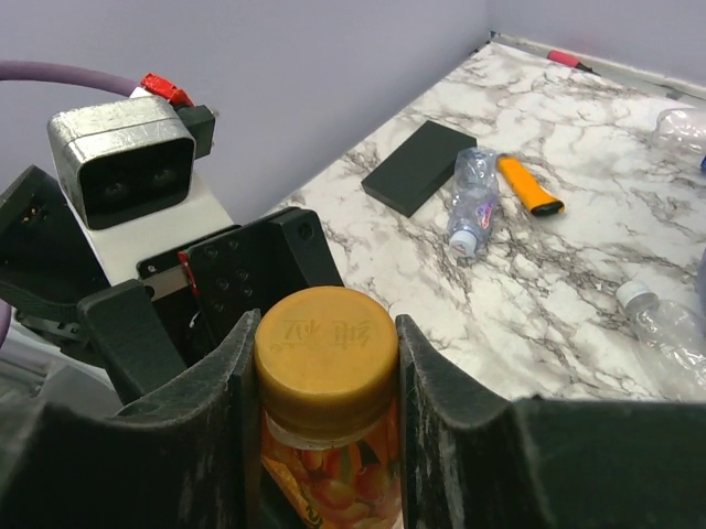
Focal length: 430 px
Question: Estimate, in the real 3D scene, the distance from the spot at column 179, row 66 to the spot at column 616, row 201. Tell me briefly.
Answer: Close to 60.1 cm.

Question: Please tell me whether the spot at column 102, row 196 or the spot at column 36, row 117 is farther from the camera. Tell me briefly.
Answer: Looks like the spot at column 36, row 117.

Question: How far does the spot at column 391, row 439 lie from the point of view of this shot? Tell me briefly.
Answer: The depth is 12.1 cm.

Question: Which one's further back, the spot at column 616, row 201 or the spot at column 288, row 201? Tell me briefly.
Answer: The spot at column 288, row 201 is more distant.

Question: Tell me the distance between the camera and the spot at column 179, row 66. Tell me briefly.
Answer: 58.1 cm from the camera.

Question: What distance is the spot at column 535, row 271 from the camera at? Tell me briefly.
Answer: Its depth is about 52.6 cm.

